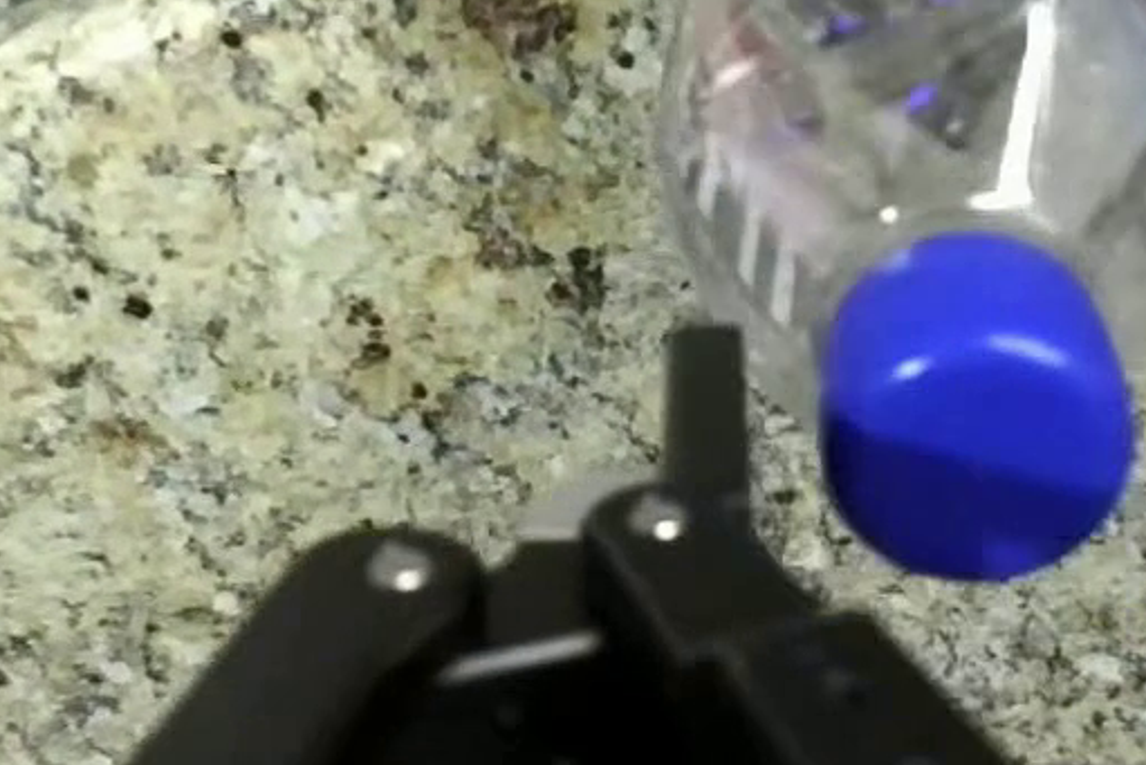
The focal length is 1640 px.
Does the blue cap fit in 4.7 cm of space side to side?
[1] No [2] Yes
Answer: [2] Yes
